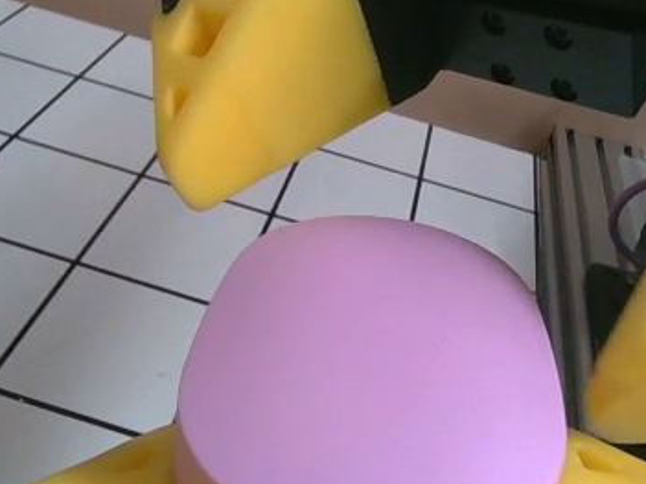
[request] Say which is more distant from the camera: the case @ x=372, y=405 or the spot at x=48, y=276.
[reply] The spot at x=48, y=276
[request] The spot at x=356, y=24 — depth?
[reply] 0.153m
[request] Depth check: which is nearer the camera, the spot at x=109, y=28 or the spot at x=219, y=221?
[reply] The spot at x=219, y=221
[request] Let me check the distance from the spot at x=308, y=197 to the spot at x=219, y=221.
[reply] 0.076m
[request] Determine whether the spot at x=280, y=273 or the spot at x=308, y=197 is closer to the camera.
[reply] The spot at x=280, y=273
